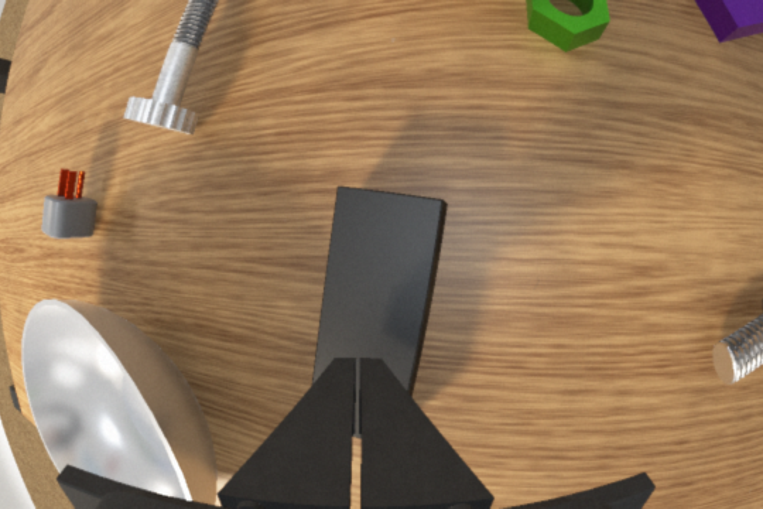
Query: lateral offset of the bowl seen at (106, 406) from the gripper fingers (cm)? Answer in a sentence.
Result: Lining my fingers up with the bowl seen at (106, 406) takes a sideways move of 17.9 cm to the left.
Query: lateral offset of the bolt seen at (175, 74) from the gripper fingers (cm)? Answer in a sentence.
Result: Lining my fingers up with the bolt seen at (175, 74) takes a sideways move of 8.9 cm to the left.
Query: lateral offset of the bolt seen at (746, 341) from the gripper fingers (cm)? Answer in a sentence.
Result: Lining my fingers up with the bolt seen at (746, 341) takes a sideways move of 15.8 cm to the right.
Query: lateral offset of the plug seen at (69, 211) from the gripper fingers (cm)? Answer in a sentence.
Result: Lining my fingers up with the plug seen at (69, 211) takes a sideways move of 17.9 cm to the left.
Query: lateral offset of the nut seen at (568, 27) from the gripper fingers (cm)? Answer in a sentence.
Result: Lining my fingers up with the nut seen at (568, 27) takes a sideways move of 7.8 cm to the right.
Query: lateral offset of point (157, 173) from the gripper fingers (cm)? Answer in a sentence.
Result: Lining my fingers up with point (157, 173) takes a sideways move of 11.4 cm to the left.
